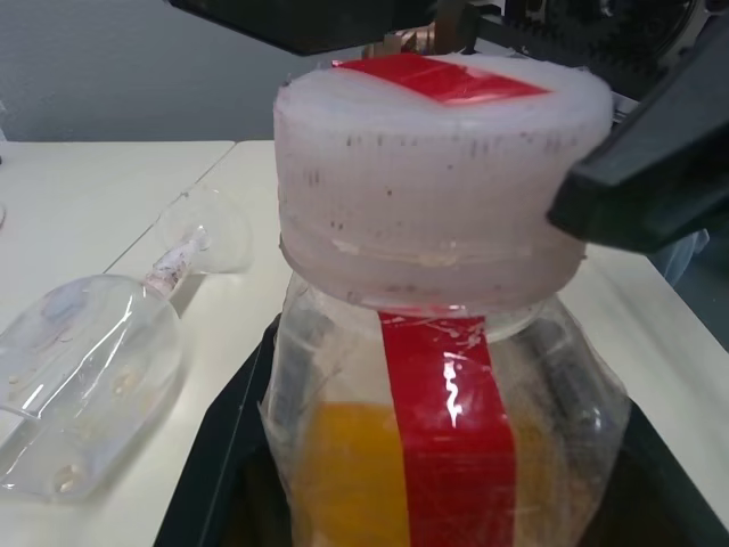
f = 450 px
- the spot at (x=718, y=378) distance from lens: 22.6 centimeters
- the spot at (x=40, y=487) distance from lens: 18.6 centimeters
- the spot at (x=353, y=27) distance from lens: 8.3 centimeters
- the spot at (x=220, y=272) distance from lens: 32.3 centimeters
- the spot at (x=131, y=382) distance from lens: 22.5 centimeters
- the spot at (x=603, y=267) distance from lens: 31.3 centimeters
